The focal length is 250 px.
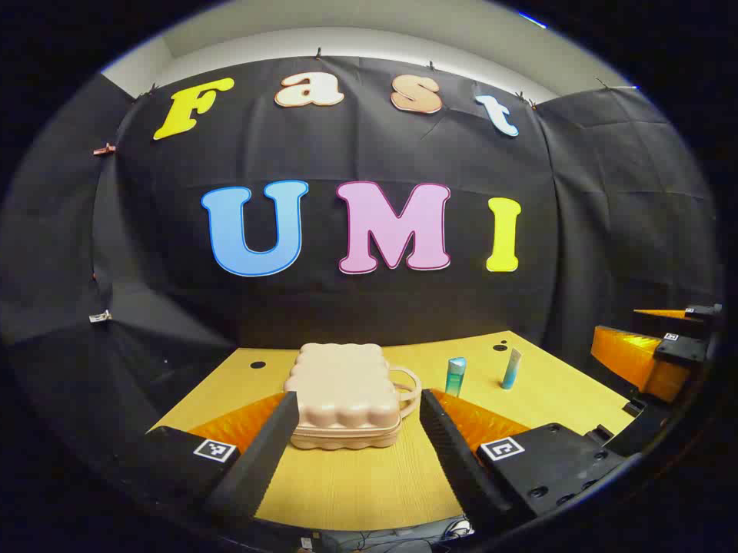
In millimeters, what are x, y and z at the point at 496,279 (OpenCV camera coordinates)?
(483, 13, 861)

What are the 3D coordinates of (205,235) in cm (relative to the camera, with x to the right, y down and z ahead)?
(-49.4, -14.5, 63.0)

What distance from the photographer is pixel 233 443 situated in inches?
2.84

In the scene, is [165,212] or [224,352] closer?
[165,212]

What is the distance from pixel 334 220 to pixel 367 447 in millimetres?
663

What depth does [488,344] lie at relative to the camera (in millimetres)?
844

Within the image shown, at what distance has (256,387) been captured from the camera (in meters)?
0.59

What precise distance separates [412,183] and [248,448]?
31.68 inches

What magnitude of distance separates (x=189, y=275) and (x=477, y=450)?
2.825ft

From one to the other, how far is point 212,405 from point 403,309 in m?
0.68

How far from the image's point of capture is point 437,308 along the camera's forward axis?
2.772 ft

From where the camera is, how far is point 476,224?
805mm

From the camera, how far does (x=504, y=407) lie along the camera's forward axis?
0.47 m

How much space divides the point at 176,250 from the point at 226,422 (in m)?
0.78

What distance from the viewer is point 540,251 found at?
0.88 metres

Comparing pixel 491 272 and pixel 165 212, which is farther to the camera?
pixel 491 272

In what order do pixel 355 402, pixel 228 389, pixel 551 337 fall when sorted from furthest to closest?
pixel 551 337 > pixel 228 389 > pixel 355 402

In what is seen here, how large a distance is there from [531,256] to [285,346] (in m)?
1.05

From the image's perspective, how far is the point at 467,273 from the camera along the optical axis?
2.732 ft

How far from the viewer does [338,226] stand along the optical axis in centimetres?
71.4

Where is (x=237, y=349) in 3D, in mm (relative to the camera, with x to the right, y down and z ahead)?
(-506, 318, 825)

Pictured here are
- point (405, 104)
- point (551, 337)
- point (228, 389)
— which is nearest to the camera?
point (228, 389)

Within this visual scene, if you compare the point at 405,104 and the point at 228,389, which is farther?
the point at 405,104
